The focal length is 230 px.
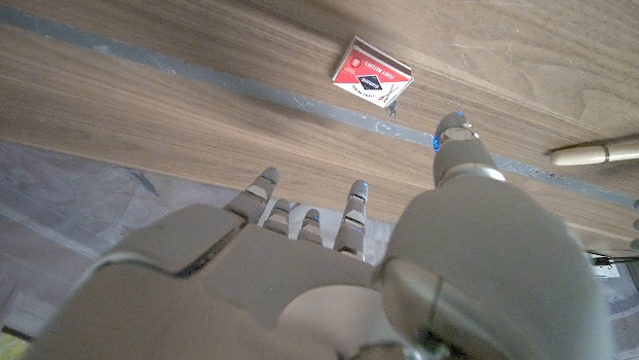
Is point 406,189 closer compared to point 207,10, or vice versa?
point 207,10

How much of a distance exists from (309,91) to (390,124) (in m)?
0.094

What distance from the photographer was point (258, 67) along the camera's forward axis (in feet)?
0.676

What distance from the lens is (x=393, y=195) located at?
15.51 inches

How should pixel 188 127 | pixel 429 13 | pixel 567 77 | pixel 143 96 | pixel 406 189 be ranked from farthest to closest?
pixel 406 189 → pixel 188 127 → pixel 143 96 → pixel 567 77 → pixel 429 13

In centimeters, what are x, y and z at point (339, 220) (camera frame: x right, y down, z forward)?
(4.3, 8.0, 47.8)

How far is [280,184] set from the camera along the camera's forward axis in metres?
0.400

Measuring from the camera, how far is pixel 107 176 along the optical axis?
0.395 meters

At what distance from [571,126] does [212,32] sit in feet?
1.118

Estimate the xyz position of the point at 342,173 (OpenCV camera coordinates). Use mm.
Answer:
(36, -9, 348)

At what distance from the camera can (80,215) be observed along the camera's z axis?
0.363 metres

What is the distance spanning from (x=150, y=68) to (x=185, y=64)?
0.038 meters

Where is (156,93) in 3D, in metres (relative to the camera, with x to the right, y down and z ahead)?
(-0.168, -0.083, 0.246)

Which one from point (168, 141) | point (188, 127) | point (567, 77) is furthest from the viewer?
point (168, 141)

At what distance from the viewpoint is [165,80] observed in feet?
0.759

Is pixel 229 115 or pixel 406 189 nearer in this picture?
pixel 229 115

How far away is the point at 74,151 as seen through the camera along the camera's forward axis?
37.8 centimetres

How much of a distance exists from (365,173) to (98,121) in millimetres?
357

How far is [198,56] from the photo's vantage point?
0.667 ft

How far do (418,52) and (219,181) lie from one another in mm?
361

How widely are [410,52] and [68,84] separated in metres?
0.341

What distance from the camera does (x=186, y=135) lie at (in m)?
0.305

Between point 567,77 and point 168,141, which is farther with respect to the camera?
point 168,141
